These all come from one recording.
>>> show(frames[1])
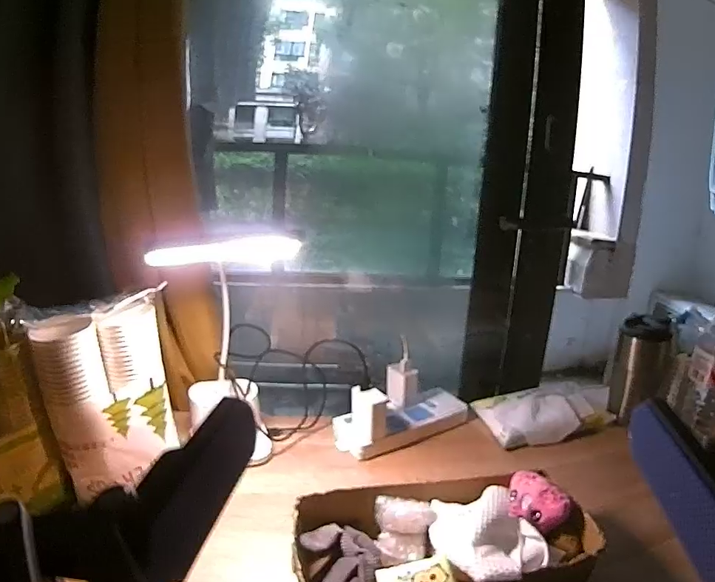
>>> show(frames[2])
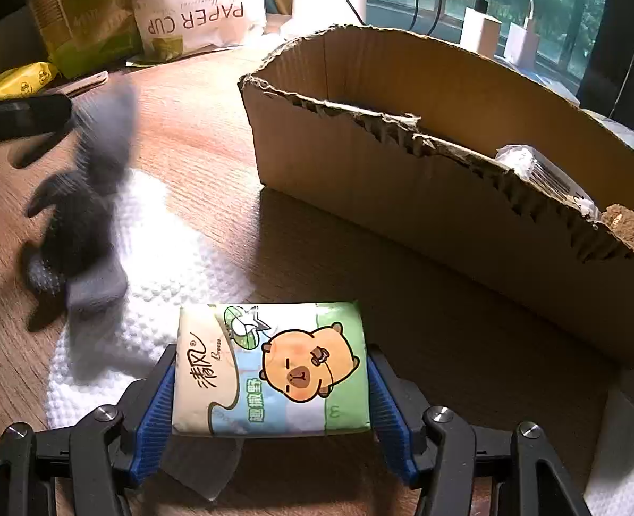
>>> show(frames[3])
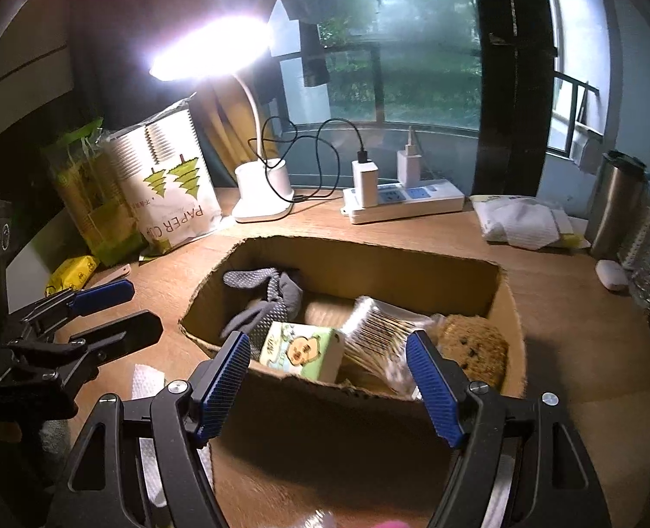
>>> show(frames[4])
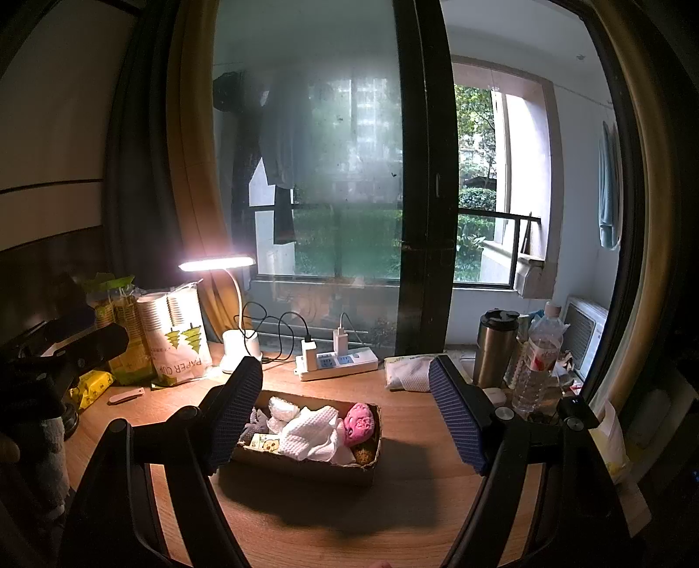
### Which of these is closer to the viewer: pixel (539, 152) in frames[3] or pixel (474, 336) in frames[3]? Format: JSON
{"result": "pixel (474, 336) in frames[3]"}

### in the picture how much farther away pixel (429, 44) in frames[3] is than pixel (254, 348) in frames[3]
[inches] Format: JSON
{"result_in": 4.9}

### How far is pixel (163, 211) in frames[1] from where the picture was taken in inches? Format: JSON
{"result_in": 19.3}

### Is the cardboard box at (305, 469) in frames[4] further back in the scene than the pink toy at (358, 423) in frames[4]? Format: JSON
{"result": false}

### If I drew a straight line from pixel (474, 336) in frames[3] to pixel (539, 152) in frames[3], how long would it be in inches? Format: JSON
{"result_in": 17.1}

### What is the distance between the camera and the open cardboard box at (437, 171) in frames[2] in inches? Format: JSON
{"result_in": 4.2}

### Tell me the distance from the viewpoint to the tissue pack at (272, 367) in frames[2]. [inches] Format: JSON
{"result_in": 3.8}

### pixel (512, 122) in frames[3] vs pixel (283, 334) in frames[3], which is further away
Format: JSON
{"result": "pixel (512, 122) in frames[3]"}

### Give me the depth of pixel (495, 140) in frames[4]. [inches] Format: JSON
{"result_in": 83.1}

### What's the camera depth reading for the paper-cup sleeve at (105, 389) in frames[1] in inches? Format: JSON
{"result_in": 15.2}

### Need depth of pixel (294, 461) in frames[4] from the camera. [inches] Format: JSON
{"result_in": 11.8}

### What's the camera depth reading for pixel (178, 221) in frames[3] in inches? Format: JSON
{"result_in": 14.5}

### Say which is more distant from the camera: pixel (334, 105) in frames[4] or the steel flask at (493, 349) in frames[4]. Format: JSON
{"result": "pixel (334, 105) in frames[4]"}

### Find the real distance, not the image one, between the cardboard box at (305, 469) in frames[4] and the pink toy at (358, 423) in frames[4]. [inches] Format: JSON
{"result_in": 4.1}

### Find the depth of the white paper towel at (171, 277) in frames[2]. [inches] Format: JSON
{"result_in": 5.4}

